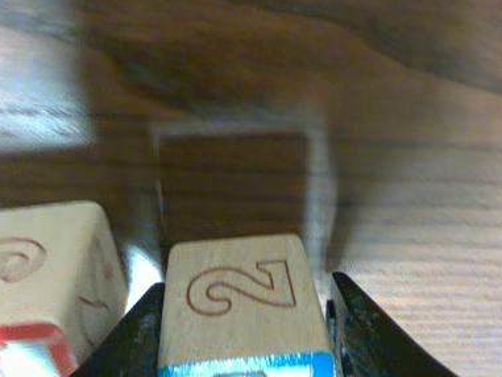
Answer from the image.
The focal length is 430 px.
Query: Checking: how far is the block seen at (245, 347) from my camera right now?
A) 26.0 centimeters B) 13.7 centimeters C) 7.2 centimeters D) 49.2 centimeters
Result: C
